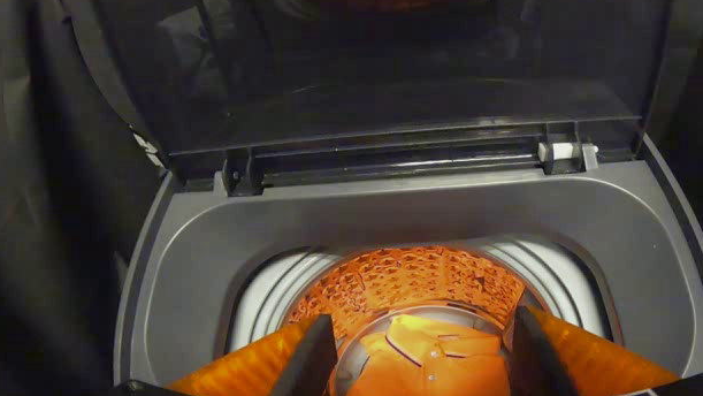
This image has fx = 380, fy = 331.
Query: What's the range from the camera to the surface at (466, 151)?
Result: 8.7 in
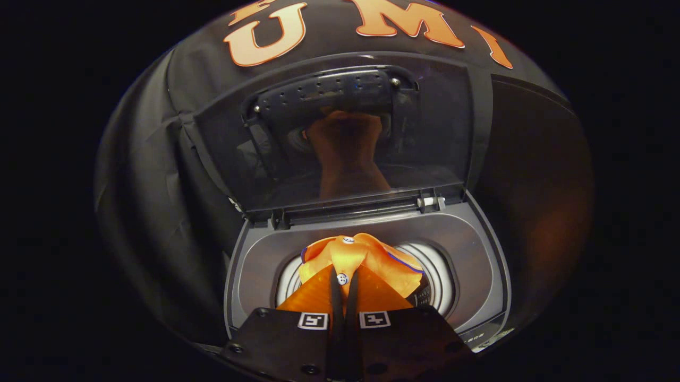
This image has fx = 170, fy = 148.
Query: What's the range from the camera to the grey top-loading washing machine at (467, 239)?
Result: 7.0 in
